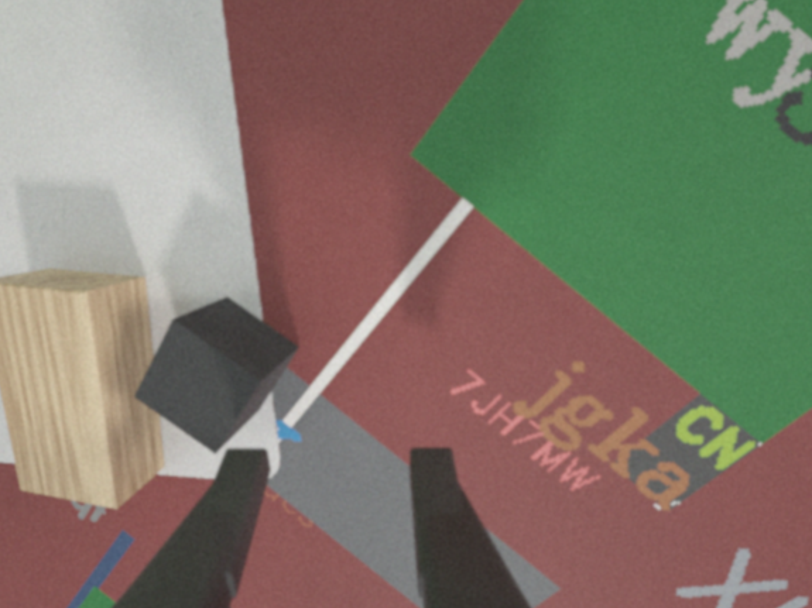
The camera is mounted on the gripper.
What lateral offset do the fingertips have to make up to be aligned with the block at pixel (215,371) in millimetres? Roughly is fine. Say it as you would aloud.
thirty millimetres left

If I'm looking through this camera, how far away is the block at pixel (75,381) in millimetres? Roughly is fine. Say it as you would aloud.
one hundred twenty-one millimetres

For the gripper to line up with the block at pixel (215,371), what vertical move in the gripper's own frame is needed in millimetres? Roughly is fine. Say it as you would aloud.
fifteen millimetres up

